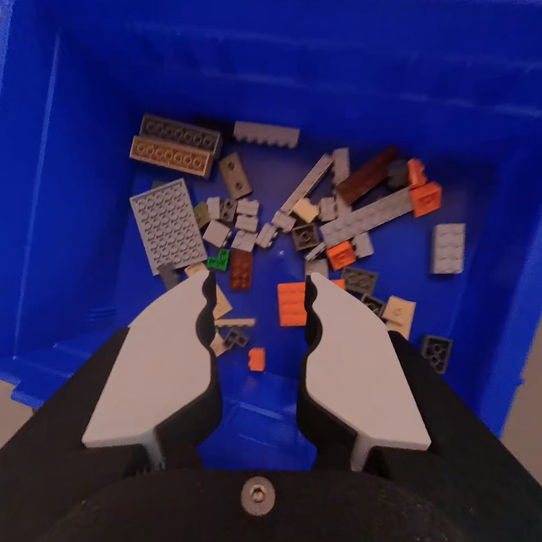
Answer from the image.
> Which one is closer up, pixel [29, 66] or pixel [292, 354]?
pixel [29, 66]
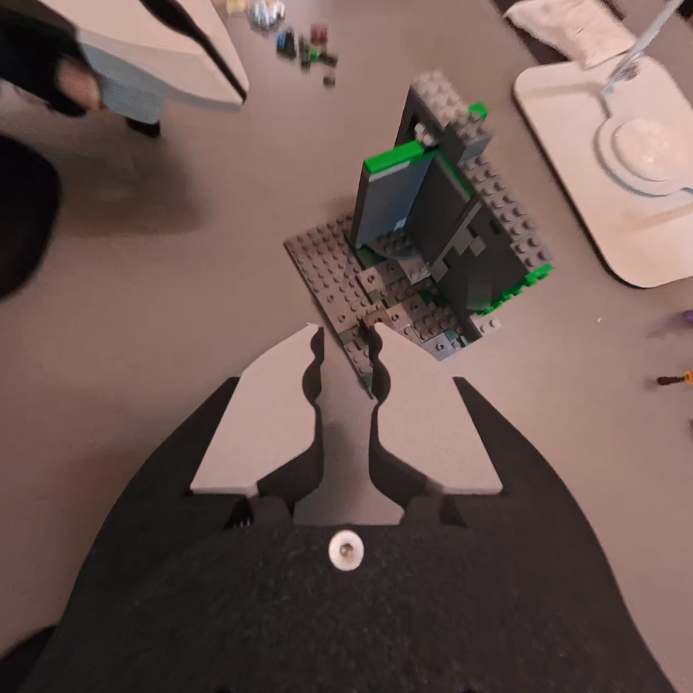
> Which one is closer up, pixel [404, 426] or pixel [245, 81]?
pixel [404, 426]
